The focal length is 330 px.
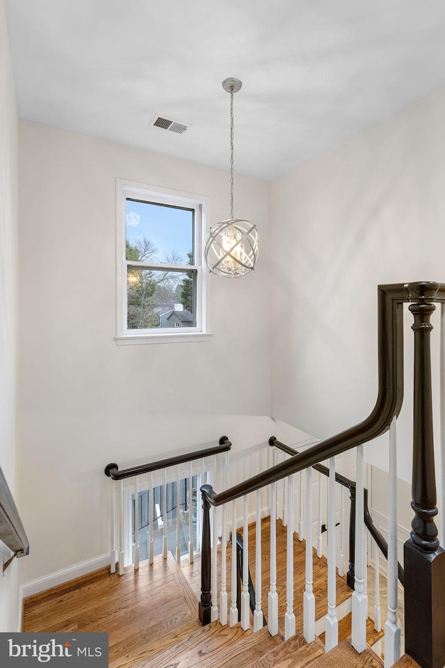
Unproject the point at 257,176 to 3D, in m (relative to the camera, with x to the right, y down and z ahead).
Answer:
(0.36, -1.61, 3.42)

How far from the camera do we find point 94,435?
2.73m

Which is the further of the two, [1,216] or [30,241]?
[30,241]

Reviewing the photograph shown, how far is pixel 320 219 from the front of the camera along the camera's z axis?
117 inches

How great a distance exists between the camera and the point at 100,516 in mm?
2760

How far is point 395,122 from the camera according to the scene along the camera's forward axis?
235 centimetres

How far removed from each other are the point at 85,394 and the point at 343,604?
2.37 meters

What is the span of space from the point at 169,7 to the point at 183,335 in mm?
2194

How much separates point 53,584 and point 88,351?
1802mm

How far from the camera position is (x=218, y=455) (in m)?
3.36

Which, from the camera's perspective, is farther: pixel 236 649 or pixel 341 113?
pixel 341 113

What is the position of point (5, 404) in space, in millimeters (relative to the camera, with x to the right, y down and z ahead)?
(-1031, 335, 1585)

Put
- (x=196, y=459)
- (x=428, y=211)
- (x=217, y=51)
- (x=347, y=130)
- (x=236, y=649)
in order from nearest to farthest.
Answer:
(x=236, y=649) < (x=217, y=51) < (x=428, y=211) < (x=347, y=130) < (x=196, y=459)

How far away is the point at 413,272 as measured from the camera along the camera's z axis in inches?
90.1

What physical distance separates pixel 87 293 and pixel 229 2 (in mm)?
1985

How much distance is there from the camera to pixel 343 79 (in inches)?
79.0

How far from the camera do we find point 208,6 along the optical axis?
1.54 meters

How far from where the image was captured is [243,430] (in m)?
3.52

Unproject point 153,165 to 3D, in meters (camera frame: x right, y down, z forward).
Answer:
(-0.60, -1.46, 2.91)

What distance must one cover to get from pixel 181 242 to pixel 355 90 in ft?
5.81

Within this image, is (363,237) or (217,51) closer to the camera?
(217,51)

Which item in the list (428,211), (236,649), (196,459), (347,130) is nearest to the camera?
(236,649)

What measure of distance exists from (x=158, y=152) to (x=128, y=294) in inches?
49.6
